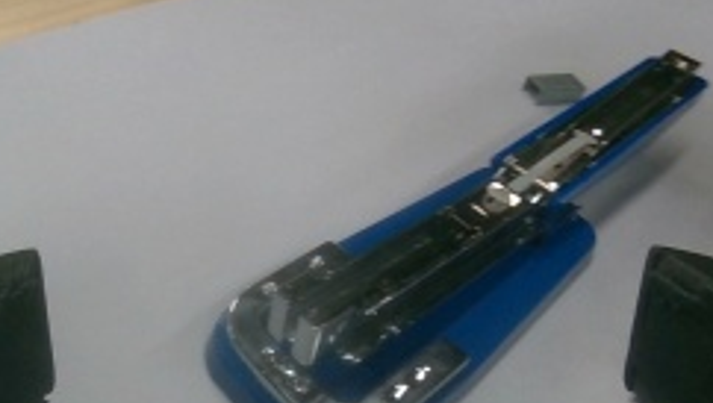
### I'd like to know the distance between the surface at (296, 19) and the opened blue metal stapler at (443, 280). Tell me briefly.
About 19.3 centimeters, straight-line.

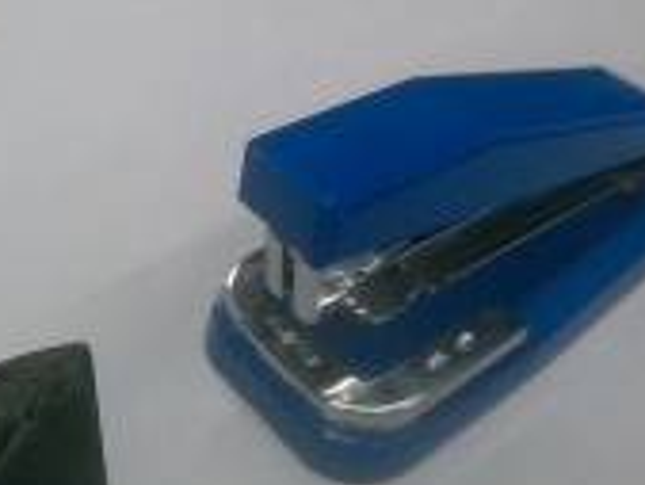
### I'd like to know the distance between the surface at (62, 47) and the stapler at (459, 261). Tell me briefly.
About 16.1 centimeters, straight-line.

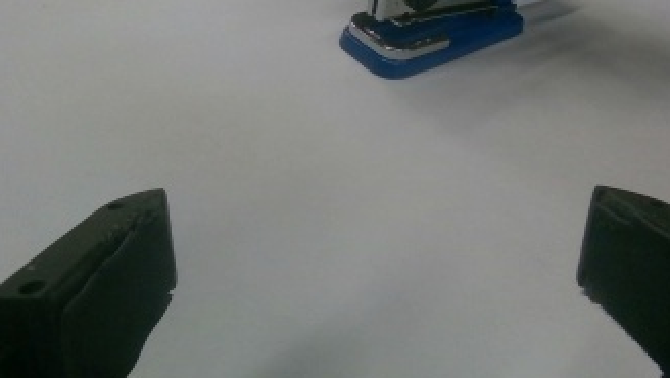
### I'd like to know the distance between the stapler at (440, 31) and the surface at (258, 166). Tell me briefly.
About 15.3 centimeters, straight-line.

